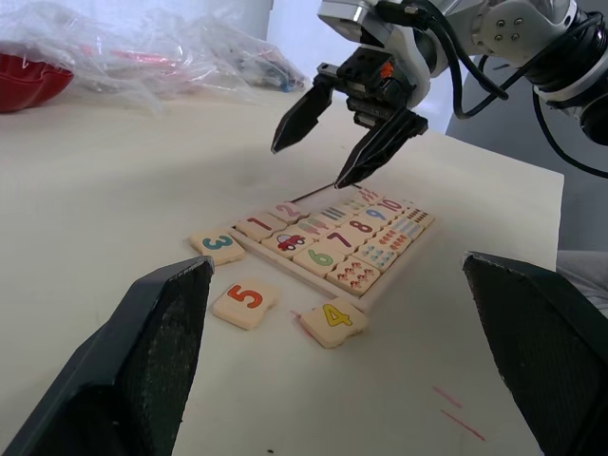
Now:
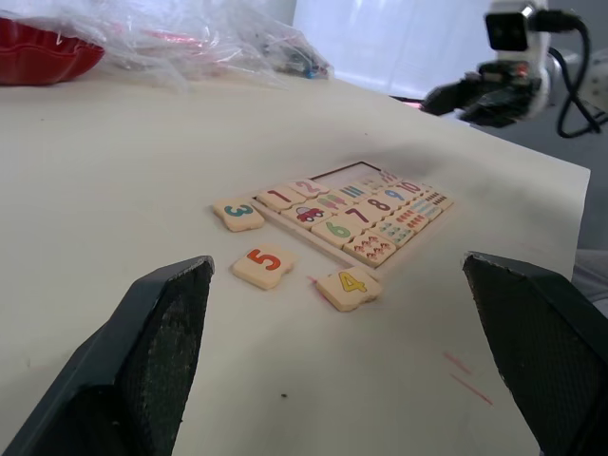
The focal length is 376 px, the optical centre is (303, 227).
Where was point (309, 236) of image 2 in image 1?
[291, 266]
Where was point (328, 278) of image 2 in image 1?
[312, 312]
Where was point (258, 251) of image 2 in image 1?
[239, 287]
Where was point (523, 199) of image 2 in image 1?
[502, 210]
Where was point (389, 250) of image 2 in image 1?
[373, 276]
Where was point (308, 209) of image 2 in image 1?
[289, 236]
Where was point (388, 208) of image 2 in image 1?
[370, 229]
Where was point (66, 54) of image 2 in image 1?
[31, 81]
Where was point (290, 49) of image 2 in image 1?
[265, 64]
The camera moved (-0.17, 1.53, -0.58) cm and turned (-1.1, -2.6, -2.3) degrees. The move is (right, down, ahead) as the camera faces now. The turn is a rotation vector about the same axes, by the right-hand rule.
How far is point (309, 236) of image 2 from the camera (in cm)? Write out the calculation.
Match in image 1: (291, 266)
Lens distortion: small
Corrected for the turn = (291, 266) rotated by (1.1, 2.6, 2.3) degrees = (307, 259)
Shift in y = 259 − 236 = 23 px
Pixels from centre = 259 − 227 = 32 px
Depth = (focal length × move down − pixels from centre × move ahead) / shift = (376 × 1.53 − 32 × (-0.58)) / 23 = (575.28 − (-18.56)) / 23 = 593.84 / 23 = 25.8 cm
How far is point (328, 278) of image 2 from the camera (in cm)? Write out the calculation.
Match in image 1: (312, 312)
Lens distortion: small
Corrected for the turn = (312, 312) rotated by (1.1, 2.6, 2.3) degrees = (326, 305)
Shift in y = 305 − 278 = 27 px
Pixels from centre = 305 − 227 = 78 px
Depth = (focal length × move down − pixels from centre × move ahead) / shift = (376 × 1.53 − 78 × (-0.58)) / 27 = (575.28 − (-45.24)) / 27 = 620.52 / 27 = 23.0 cm
